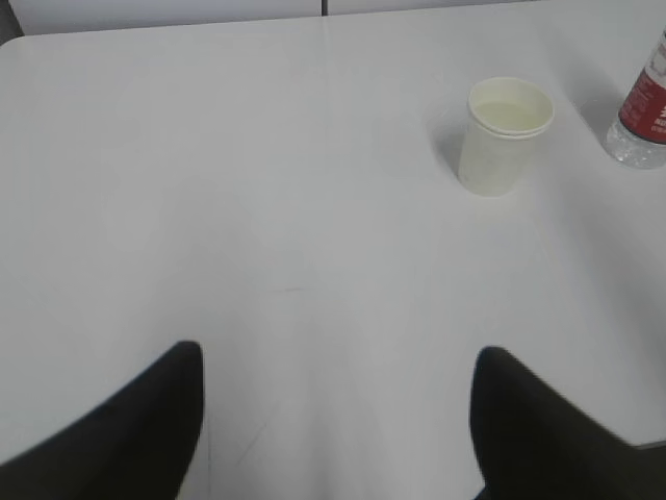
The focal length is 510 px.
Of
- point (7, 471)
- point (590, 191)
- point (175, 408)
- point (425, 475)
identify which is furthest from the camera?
point (590, 191)

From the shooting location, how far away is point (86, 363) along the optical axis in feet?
1.162

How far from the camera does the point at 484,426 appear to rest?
110mm

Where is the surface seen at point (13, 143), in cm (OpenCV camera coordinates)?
(-30.6, -8.8, 48.8)

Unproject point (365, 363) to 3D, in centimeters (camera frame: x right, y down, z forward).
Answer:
(2.1, 8.9, 35.6)

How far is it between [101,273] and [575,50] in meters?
0.556

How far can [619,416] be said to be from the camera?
330 mm

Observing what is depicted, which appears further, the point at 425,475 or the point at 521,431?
the point at 425,475

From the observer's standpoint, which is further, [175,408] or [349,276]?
[349,276]

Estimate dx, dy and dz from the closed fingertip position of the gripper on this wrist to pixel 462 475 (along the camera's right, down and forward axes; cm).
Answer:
(7.4, 11.1, 18.9)

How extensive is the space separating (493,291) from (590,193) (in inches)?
5.74

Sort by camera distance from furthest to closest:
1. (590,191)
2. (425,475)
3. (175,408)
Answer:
(590,191) → (425,475) → (175,408)

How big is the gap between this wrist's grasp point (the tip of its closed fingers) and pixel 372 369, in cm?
24.2

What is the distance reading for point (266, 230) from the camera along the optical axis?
430mm

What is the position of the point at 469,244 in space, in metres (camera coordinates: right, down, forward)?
(0.110, 0.007, 0.420)

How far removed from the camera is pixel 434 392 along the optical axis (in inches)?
13.47

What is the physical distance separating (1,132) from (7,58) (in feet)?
0.437

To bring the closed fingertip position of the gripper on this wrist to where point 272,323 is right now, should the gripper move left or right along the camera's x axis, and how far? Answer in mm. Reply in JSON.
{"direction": "left", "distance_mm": 49}

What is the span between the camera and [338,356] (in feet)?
1.178

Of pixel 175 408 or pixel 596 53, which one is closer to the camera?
pixel 175 408

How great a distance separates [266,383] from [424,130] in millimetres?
294

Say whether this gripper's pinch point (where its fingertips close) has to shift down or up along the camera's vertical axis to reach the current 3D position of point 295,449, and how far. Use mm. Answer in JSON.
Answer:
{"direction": "down", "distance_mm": 101}

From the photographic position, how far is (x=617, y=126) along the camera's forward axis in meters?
0.471

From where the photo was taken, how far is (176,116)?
520 millimetres

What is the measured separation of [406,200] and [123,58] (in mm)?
368

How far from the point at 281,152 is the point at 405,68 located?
7.45 inches

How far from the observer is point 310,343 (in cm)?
36.5
